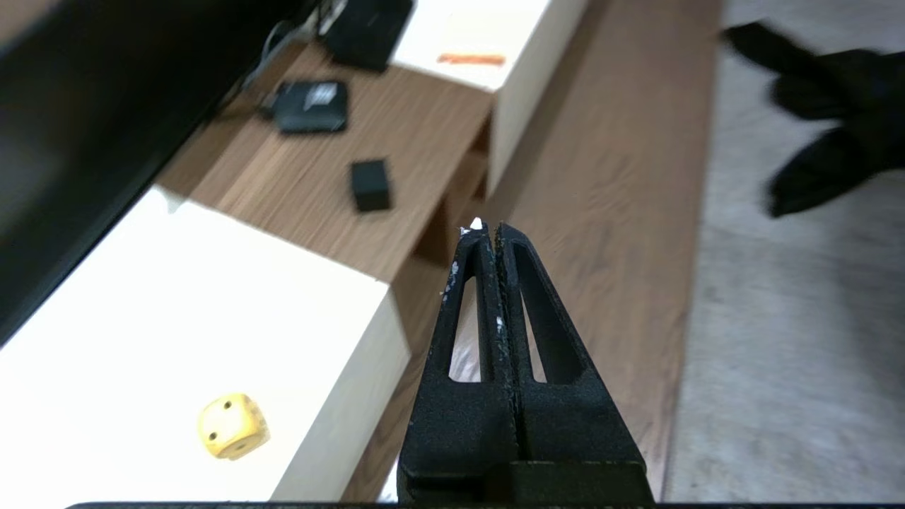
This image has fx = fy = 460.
If you number the objects in this photo along a horizontal line so that the yellow die at (233, 427) gets a smaller number than the small black cube at (370, 186), do you start counting from the left or right?
=> Left
If the image were mirrored left-to-right, which side would the small black cube at (370, 186) be on relative to the yellow die at (233, 427), left or right?
=> Left
